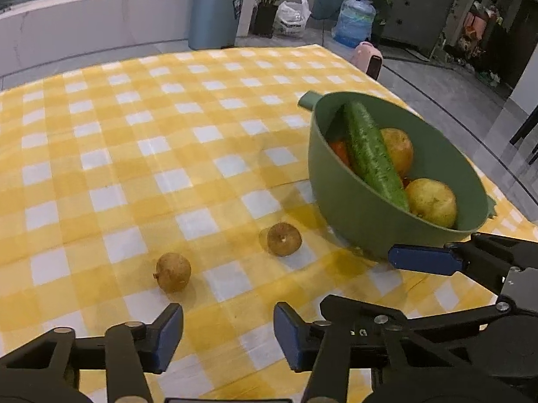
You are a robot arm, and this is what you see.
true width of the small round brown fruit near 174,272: 2.5 cm.
